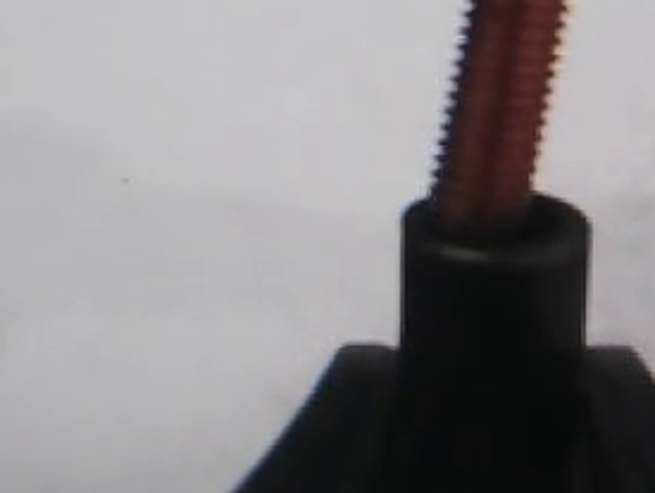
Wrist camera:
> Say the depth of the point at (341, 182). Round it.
0.45 meters
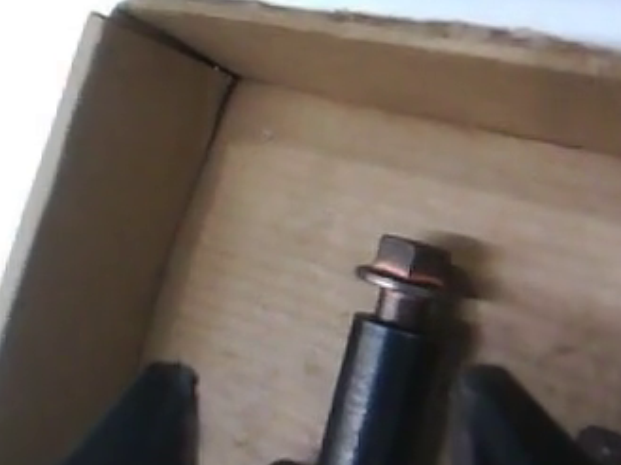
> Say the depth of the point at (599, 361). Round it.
0.17 meters
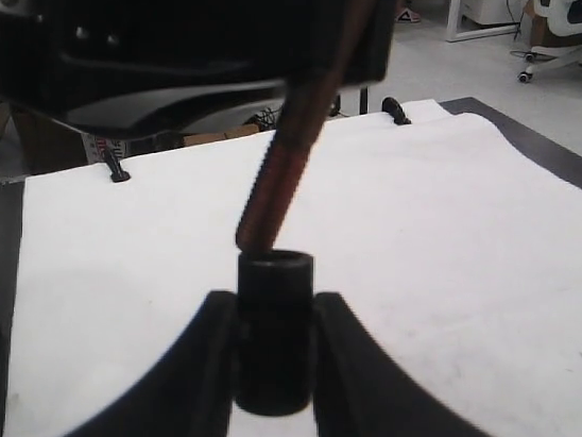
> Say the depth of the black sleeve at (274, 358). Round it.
0.11 meters
